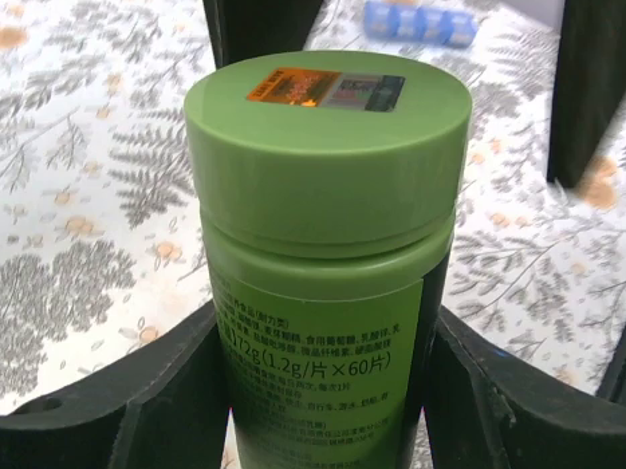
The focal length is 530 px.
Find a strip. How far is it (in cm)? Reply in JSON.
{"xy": [424, 22], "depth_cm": 53.2}
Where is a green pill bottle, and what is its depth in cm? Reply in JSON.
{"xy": [323, 268], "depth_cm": 8.1}
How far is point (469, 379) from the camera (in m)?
0.090
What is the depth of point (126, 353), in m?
0.292
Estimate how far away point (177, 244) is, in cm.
34.0
